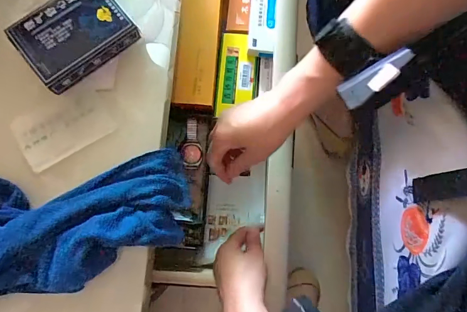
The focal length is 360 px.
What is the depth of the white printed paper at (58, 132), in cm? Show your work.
Edges: (19, 149), (111, 99)
True size: about 10.1 cm
Size in pixels = sqrt((111 - 19)^2 + (149 - 99)^2) = 105 px
Distance from the camera = focal length * true size / size in pixels = 360 * 10.1 / 105 = 34.6 cm
